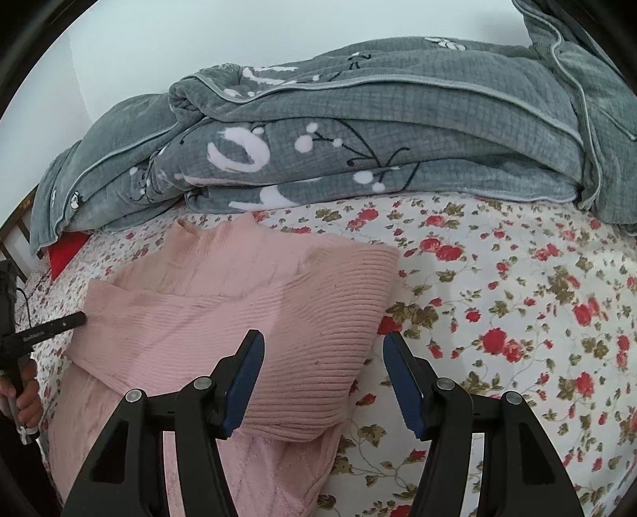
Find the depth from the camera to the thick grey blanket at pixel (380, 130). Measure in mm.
~235 millimeters
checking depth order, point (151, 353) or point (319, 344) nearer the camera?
point (319, 344)
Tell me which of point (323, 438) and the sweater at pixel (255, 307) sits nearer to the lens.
point (323, 438)
